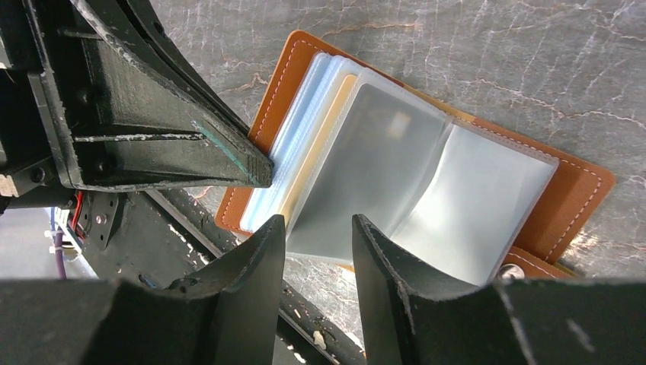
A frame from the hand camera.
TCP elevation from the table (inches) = 2
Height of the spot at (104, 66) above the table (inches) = 4
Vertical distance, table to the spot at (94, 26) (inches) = 5
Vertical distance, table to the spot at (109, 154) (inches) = 4
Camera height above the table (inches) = 7
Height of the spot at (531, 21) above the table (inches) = 0
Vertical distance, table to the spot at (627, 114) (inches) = 0
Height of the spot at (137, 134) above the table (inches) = 4
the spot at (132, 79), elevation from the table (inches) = 4
